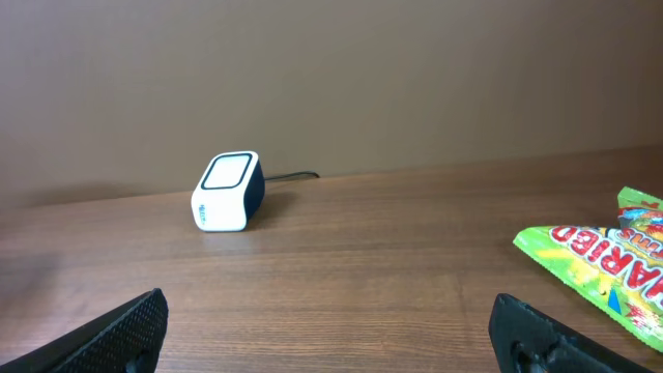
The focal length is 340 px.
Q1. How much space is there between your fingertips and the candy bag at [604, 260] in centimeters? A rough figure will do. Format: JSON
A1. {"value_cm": 32}

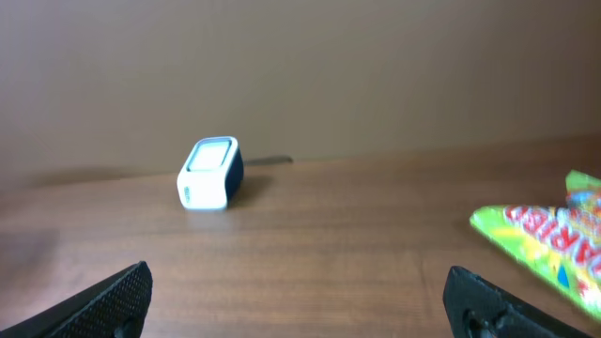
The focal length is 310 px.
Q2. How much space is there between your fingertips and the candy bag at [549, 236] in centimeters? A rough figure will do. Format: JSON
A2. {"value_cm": 32}

